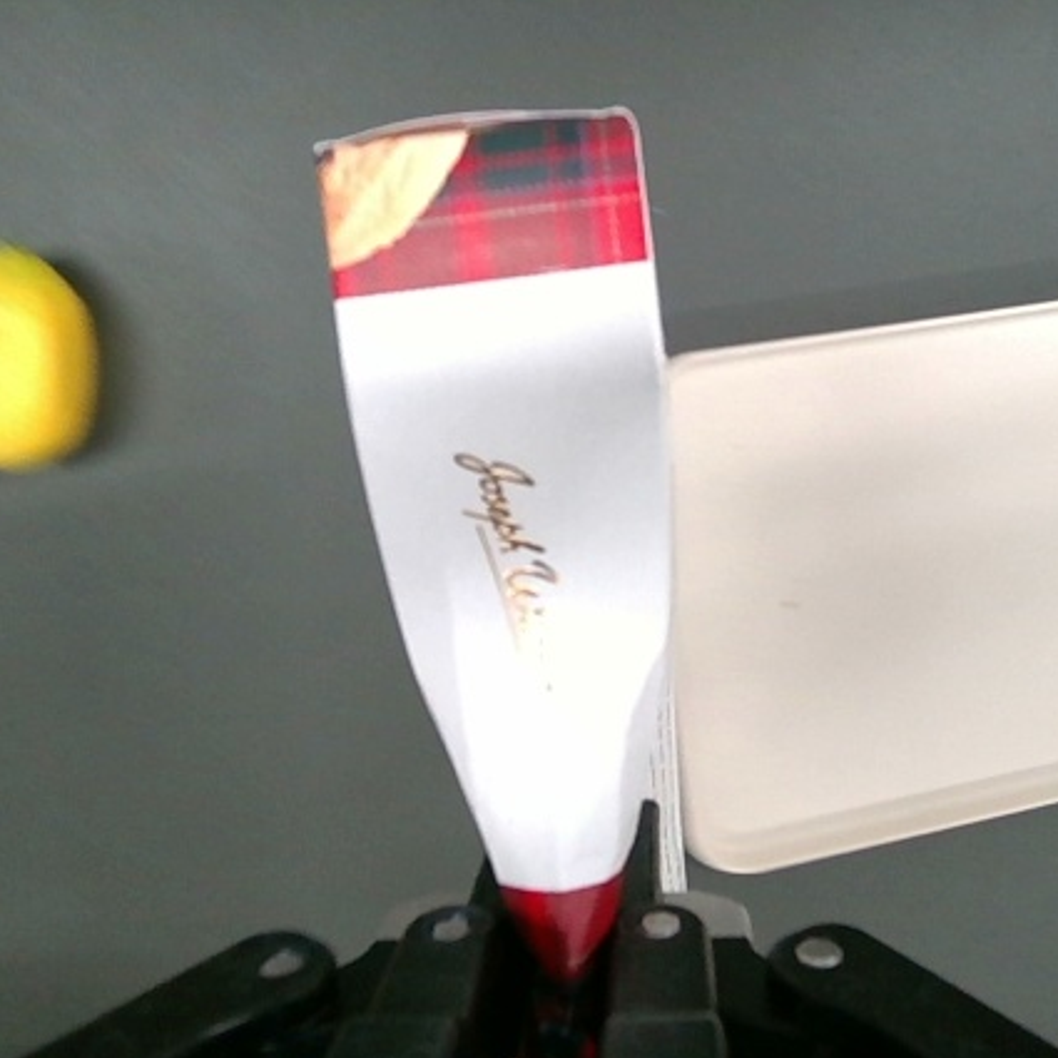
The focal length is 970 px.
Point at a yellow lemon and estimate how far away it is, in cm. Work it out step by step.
Location: (6, 357)
Opposite edges: (2, 245), (2, 469)
Size in pixels = 469 - 245 = 224 px
Actual size ≈ 8.5 cm
Depth = focal length * actual size / size in pixels = 970 * 8.5 / 224 = 36.8 cm
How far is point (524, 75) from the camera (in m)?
0.40
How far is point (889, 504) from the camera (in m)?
0.48
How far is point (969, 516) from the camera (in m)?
0.49
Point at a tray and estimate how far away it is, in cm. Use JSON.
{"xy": [1031, 543], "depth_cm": 49.5}
